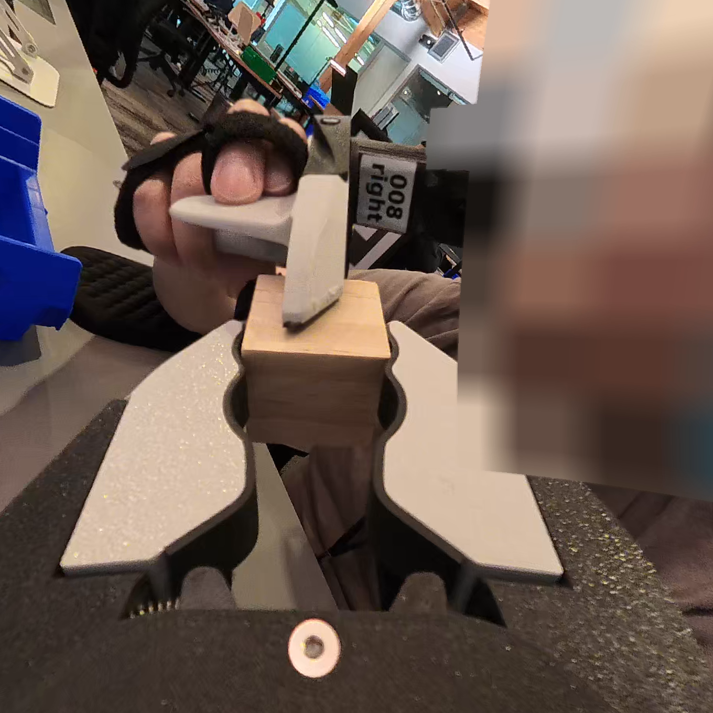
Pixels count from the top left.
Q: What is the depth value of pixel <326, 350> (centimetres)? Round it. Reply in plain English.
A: The range from the camera to pixel <326, 350> is 11 cm.
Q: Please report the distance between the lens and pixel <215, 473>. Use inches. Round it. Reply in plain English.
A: From the lens, pixel <215, 473> is about 3 in away.
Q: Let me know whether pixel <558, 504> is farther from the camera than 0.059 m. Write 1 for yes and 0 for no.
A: 1
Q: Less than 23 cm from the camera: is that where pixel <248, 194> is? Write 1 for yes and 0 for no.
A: 1
